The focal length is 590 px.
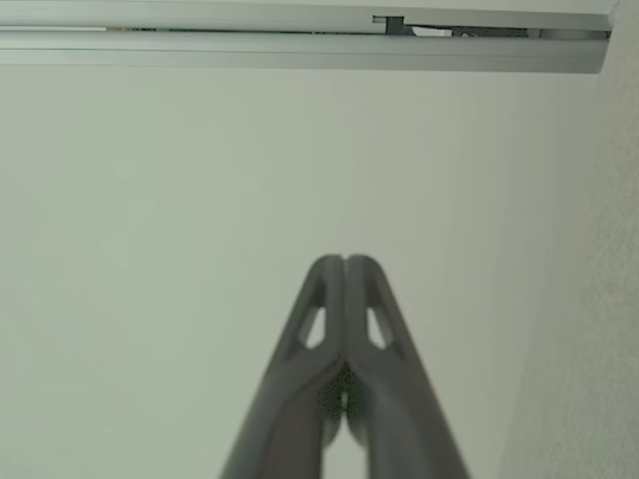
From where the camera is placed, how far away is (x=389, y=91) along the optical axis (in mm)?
684

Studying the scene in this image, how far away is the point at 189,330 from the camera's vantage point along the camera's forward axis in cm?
92.9

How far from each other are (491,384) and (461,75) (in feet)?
1.748

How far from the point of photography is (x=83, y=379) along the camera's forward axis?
3.318 ft

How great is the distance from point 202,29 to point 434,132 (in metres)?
0.297

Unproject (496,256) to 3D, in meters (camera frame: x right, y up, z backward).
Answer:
(0.245, -0.023, -0.799)

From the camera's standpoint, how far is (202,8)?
653 millimetres

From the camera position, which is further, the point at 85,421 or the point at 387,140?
the point at 85,421

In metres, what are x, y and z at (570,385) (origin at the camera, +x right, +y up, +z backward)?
(0.167, -0.097, -0.378)

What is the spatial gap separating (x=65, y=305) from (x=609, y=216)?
32.43 inches

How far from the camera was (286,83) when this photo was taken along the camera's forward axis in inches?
27.18

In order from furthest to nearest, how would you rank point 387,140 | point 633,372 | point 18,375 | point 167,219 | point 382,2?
point 18,375 → point 167,219 → point 387,140 → point 382,2 → point 633,372

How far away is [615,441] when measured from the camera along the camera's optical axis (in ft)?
0.991

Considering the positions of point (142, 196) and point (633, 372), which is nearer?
point (633, 372)

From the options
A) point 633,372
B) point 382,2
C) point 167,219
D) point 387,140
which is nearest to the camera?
point 633,372

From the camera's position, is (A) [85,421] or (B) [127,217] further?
(A) [85,421]

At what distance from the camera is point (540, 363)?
454 mm

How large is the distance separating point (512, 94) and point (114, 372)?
767 mm

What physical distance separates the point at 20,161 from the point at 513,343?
2.458ft

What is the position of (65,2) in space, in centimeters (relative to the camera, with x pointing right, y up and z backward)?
(-28.6, 26.7, -66.5)

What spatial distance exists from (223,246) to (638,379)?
629 millimetres

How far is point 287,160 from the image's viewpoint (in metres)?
0.747

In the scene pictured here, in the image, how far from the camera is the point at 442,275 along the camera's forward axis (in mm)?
827
